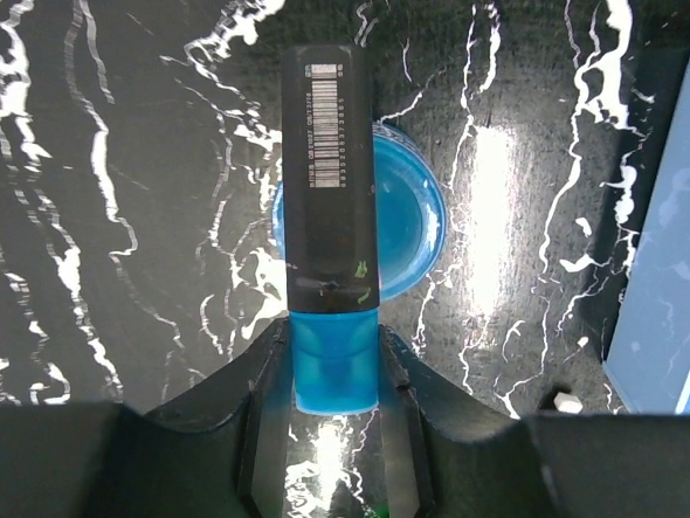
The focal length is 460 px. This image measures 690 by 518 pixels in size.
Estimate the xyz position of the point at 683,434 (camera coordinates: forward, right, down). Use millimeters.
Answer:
(33, 25, 13)

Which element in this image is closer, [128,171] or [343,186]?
[343,186]

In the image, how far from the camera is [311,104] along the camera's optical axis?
12.3cm

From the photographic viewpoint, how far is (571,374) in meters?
0.262

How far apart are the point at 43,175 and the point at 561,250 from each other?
11.05 inches

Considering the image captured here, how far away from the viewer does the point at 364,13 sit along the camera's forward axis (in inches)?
8.08

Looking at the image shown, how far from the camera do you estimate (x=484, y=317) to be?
0.254m

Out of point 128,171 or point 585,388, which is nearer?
point 128,171

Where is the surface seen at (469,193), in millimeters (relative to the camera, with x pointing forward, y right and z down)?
(230, 63, -33)

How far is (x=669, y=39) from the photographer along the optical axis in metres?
0.198

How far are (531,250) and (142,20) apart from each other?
0.729ft

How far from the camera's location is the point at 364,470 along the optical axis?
0.998 ft

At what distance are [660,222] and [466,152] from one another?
0.314 ft

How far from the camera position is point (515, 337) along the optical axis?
25.7 centimetres

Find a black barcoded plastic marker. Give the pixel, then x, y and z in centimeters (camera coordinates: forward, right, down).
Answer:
(331, 182), at (12.4, -0.4, -2.1)

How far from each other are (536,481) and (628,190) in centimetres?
23.4

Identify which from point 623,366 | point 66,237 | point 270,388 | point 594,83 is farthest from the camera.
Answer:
point 66,237

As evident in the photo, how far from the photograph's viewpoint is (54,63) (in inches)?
8.89
